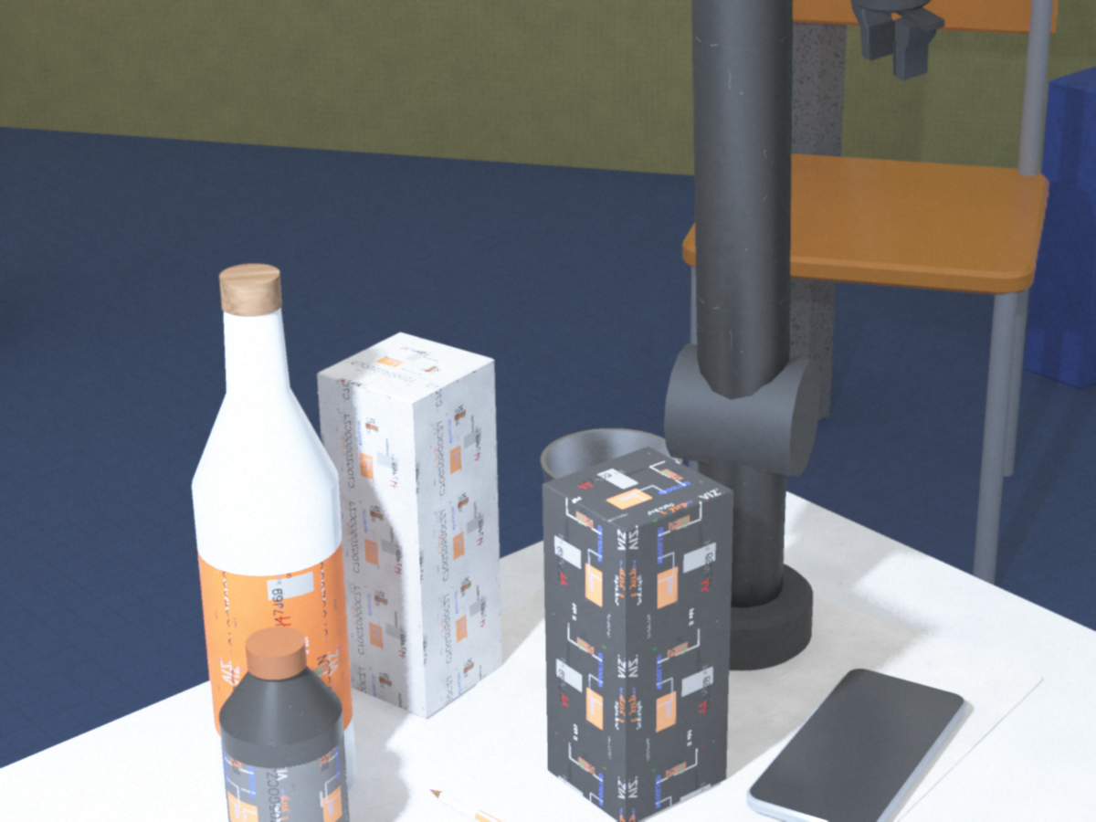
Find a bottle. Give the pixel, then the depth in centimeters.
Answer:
(283,737), 106.8 centimeters

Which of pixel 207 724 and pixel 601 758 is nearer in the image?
pixel 601 758

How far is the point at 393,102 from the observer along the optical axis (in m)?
4.532

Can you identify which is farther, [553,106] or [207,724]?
[553,106]

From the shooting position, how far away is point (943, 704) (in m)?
1.247

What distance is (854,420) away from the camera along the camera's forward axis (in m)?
3.331

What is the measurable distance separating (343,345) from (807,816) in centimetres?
254.8

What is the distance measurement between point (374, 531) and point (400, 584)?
34 millimetres

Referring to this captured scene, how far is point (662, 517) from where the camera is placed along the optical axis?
43.07 inches

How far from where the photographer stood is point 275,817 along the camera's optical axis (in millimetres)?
1085

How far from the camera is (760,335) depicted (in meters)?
1.220

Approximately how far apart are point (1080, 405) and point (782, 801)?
2326mm

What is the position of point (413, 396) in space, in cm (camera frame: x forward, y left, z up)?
(117.7, 7.4, 0.8)

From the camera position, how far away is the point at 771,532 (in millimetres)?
1284

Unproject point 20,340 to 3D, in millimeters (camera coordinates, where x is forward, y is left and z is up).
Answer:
(3672, 899, 121)

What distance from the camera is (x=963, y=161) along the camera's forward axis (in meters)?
4.265

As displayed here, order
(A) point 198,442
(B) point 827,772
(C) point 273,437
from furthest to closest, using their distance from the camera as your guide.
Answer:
(A) point 198,442
(B) point 827,772
(C) point 273,437

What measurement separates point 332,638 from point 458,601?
12.4 centimetres
